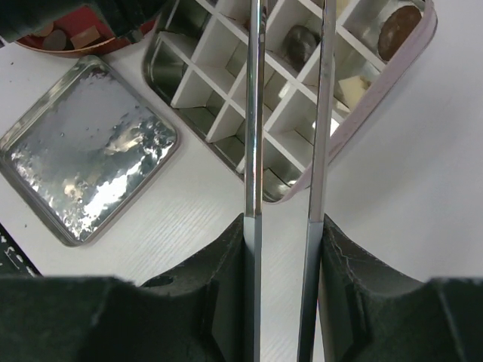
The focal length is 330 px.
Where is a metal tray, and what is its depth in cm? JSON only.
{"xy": [80, 154], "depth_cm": 39.9}
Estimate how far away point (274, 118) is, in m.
0.250
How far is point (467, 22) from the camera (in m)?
0.377
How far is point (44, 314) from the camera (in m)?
0.032
